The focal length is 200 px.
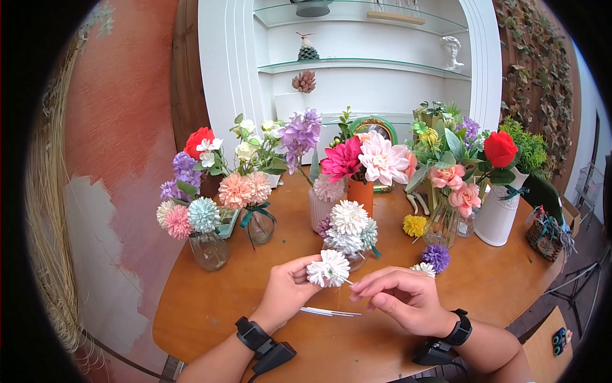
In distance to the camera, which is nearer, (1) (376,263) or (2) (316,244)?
(1) (376,263)

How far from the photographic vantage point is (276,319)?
23.0 centimetres

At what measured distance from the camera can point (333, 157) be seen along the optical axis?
373 millimetres

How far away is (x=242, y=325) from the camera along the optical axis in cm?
21.9

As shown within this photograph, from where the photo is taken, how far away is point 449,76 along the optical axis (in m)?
0.552

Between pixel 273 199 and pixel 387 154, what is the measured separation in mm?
425

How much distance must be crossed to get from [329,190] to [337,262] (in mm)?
156

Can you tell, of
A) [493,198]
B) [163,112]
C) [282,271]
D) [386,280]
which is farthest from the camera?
[163,112]

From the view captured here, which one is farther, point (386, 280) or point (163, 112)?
point (163, 112)

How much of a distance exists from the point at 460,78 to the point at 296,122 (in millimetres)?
759

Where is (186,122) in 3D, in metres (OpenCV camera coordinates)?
(-0.646, -0.374, 0.733)

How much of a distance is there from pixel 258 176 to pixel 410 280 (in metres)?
0.315

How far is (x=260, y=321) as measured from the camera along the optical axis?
22.4cm

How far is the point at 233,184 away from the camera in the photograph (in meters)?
0.330

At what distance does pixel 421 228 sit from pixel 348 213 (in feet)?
0.719

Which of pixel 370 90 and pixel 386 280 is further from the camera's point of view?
pixel 370 90

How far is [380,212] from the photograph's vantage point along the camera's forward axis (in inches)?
21.22

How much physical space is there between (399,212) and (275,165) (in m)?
0.365

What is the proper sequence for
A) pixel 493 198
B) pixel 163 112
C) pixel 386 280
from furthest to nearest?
pixel 163 112 → pixel 493 198 → pixel 386 280

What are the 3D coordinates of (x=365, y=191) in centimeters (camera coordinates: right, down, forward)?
(9.6, -1.9, 40.9)

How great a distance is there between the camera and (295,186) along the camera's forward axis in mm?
677

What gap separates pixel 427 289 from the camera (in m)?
0.176

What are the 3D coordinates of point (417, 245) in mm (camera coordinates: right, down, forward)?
(231, 108, 414)
